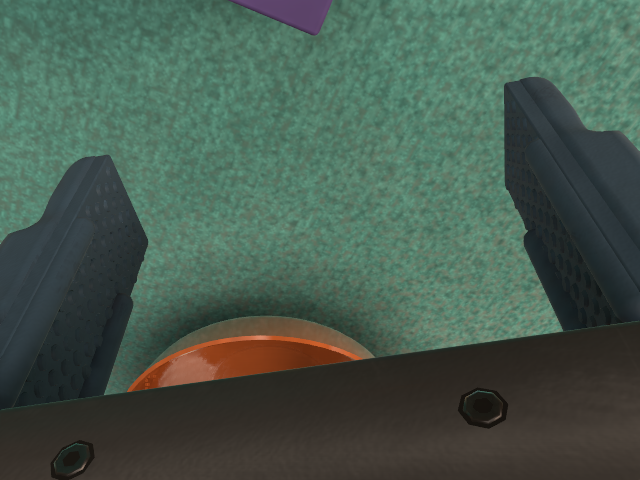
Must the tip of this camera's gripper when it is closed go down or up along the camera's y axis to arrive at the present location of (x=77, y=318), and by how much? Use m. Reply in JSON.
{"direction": "down", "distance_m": 0.033}

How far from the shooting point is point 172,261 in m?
0.368

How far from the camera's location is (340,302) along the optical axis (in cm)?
39.0

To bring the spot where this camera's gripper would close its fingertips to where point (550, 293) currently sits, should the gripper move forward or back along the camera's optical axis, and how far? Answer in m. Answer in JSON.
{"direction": "back", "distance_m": 0.035}

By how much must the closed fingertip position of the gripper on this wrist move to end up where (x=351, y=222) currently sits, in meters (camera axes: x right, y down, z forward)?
(0.020, 0.008, 0.200)

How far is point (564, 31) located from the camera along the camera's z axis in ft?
0.948

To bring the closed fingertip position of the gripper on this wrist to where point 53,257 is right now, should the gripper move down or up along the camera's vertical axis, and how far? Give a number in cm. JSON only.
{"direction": "down", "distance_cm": 2.1}

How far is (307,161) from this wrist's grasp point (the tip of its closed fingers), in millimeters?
177

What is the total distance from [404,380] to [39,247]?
0.275 feet

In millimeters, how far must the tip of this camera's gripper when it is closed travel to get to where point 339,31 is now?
157

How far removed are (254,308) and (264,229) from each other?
0.063 m

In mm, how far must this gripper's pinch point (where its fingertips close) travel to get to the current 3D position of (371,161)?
181

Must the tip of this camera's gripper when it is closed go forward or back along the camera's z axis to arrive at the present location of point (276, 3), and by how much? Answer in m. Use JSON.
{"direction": "forward", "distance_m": 0.049}

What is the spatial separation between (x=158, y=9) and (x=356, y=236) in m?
0.162

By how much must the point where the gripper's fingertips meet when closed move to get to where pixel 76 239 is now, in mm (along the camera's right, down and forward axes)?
(-46, 18, -31)

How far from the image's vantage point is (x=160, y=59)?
0.293 metres

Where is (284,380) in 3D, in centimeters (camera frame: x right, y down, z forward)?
(-0.4, 1.6, 6.8)

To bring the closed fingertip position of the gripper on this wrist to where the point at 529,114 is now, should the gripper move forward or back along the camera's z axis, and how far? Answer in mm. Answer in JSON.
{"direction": "back", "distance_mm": 27}

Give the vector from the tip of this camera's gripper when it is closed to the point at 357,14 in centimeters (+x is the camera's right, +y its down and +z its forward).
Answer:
(1.9, -8.6, 13.0)

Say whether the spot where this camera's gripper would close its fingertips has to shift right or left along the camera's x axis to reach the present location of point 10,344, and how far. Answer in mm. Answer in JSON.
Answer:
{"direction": "left", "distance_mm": 48}
